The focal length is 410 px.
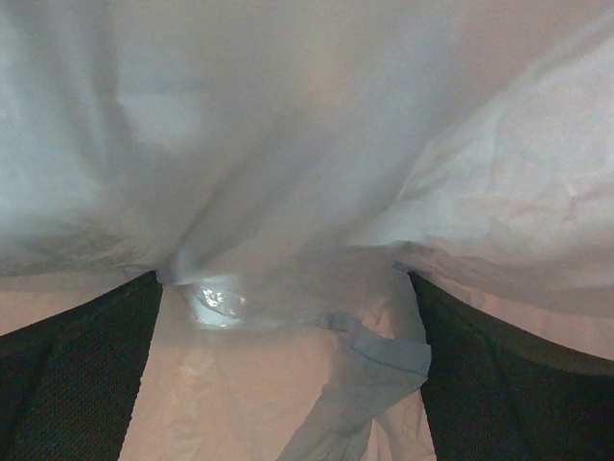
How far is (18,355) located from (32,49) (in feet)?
0.268

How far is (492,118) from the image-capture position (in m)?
0.120

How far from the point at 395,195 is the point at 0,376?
107 millimetres

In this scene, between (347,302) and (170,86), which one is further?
(347,302)

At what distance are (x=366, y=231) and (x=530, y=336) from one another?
0.181 ft

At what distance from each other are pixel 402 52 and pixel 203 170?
0.212ft

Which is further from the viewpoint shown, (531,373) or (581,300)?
(581,300)

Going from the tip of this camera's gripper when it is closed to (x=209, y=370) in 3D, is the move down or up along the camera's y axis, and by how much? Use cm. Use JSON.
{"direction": "down", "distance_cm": 3.2}

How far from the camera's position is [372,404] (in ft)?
0.469

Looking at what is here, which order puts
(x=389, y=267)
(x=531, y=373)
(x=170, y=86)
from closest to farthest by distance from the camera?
(x=531, y=373)
(x=170, y=86)
(x=389, y=267)

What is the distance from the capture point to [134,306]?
12.5 centimetres

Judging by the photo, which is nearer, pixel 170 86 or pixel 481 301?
pixel 170 86

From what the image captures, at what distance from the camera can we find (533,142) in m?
0.123

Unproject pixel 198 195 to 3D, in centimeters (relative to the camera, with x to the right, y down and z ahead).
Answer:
(-3.4, -1.1, 12.7)

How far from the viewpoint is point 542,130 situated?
0.122 meters

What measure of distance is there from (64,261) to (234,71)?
90 millimetres

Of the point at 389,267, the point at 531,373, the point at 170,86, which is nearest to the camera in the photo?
the point at 531,373

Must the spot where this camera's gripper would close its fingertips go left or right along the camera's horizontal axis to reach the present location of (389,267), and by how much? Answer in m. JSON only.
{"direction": "right", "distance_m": 0.037}

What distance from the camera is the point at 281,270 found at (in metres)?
0.136

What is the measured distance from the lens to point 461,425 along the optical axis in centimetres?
9.8

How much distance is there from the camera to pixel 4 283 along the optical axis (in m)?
0.147

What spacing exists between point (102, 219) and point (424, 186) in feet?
0.334

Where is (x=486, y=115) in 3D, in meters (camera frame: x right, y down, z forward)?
(0.052, -0.033, 0.120)

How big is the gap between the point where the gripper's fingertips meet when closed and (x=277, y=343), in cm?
2.2

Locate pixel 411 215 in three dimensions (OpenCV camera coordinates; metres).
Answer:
(0.032, -0.005, 0.128)

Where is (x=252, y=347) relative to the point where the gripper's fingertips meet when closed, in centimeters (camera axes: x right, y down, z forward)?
(-1.0, 2.4, 0.1)

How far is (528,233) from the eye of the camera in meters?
0.130
